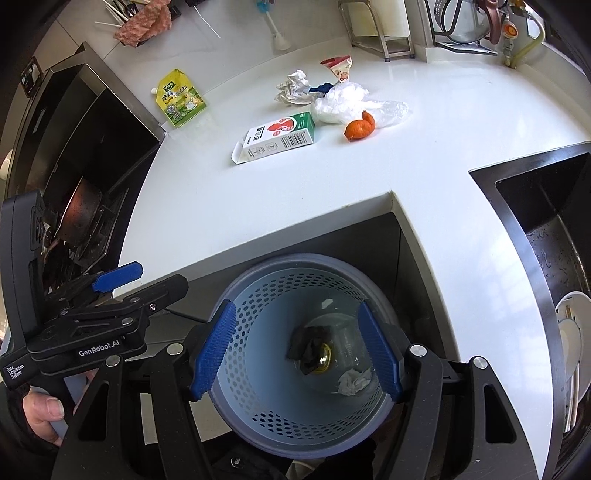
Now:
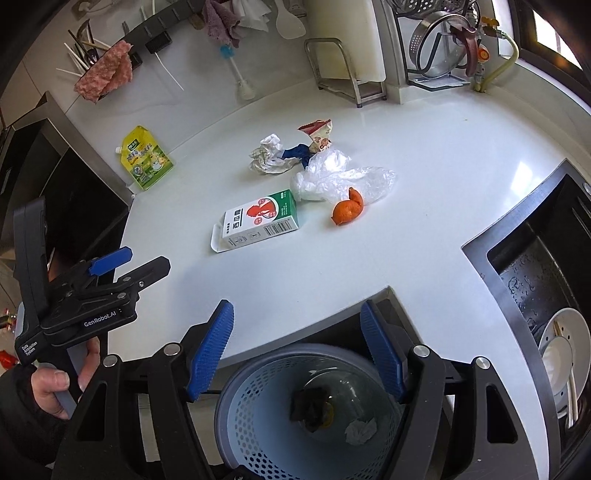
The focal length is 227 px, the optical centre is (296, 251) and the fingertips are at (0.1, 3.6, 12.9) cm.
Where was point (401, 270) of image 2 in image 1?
[406, 179]
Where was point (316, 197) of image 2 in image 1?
[332, 119]
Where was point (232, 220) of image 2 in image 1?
[253, 135]
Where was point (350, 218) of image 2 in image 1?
[362, 134]
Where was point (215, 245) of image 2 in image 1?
[235, 157]
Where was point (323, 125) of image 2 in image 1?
[343, 60]
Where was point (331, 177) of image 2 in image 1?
[347, 102]
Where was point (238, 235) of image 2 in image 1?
[257, 145]
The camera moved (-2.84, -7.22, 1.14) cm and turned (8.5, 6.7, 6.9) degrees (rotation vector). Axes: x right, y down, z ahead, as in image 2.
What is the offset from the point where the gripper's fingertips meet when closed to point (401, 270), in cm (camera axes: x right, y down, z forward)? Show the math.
In image 1: (406, 179)
Lens distortion: too large to triangulate
Depth ≈ 21.5 cm
Right of the camera ≈ 10.8 cm
Down from the camera ≈ 1.9 cm
Offset = (right, down, depth) − fingertips = (10.8, 1.9, 21.5) − (0.1, 3.6, 12.9) = (10.7, -1.7, 8.6) cm
Between the fingers? no
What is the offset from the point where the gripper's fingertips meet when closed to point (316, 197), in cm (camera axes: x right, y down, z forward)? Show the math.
In image 1: (332, 119)
Lens distortion: too large to triangulate
Depth ≈ 28.6 cm
Right of the camera ≈ 2.5 cm
Down from the camera ≈ -7.0 cm
Offset = (right, down, depth) − fingertips = (2.5, -7.0, 28.6) − (0.1, 3.6, 12.9) = (2.4, -10.6, 15.7) cm
Between the fingers? no
